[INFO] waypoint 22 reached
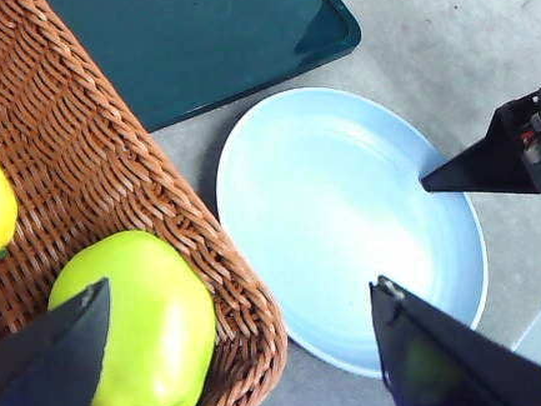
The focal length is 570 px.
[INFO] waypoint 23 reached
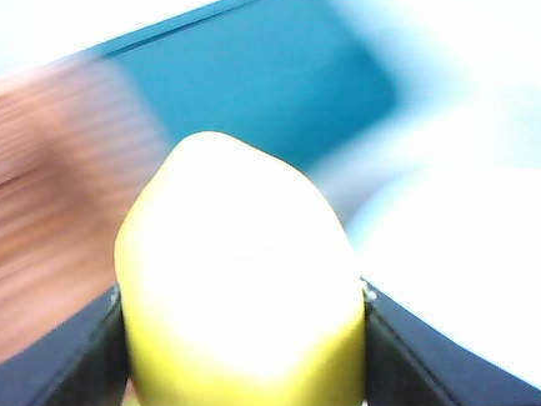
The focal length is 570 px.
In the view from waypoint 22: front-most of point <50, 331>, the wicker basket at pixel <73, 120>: point <50, 331>
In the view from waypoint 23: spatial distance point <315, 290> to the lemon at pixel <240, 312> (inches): 0.6
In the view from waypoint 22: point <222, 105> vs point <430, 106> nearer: point <222, 105>
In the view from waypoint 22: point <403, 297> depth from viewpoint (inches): 3.9
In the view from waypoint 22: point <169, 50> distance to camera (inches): 15.5
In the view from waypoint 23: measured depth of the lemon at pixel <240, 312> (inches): 4.0
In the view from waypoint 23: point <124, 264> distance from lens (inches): 4.4
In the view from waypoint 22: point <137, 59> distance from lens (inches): 14.8
